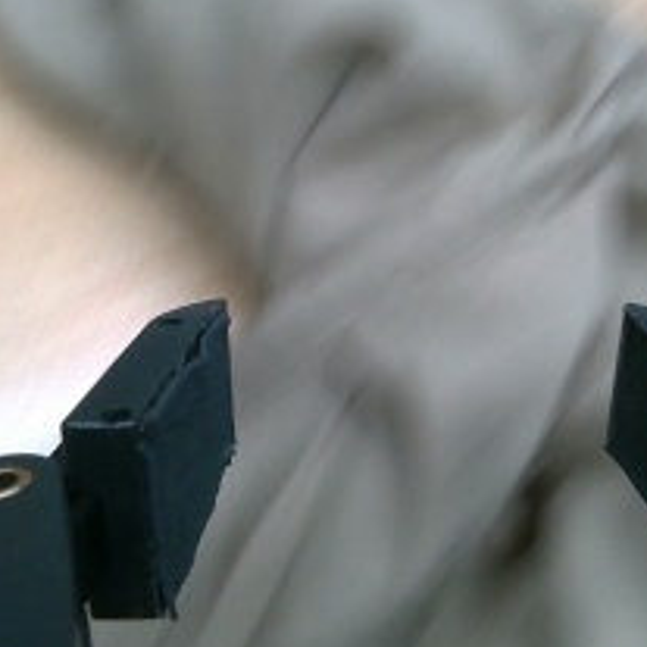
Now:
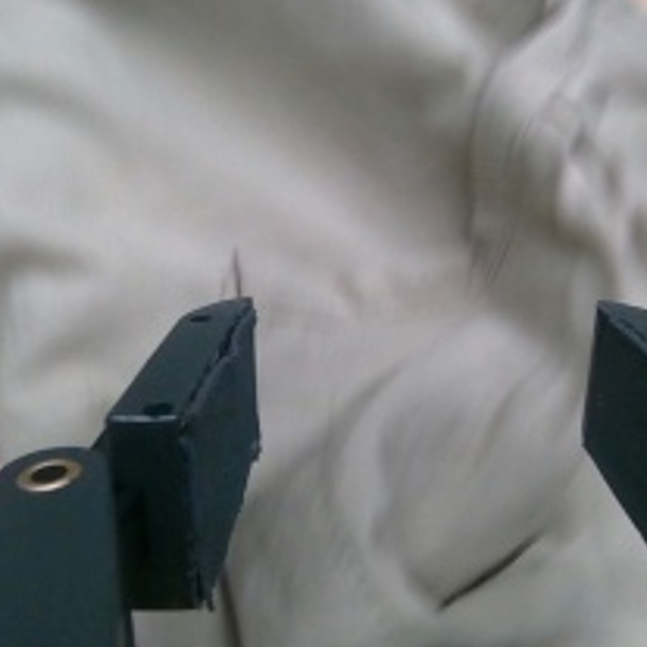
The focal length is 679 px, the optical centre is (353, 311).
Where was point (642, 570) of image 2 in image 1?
out of view
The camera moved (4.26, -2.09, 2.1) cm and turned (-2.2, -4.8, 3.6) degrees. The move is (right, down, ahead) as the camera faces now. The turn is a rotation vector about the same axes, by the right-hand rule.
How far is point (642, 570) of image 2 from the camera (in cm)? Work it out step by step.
Match in image 1: out of view, so can't triangulate
Estimated depth ≈ 14.4 cm
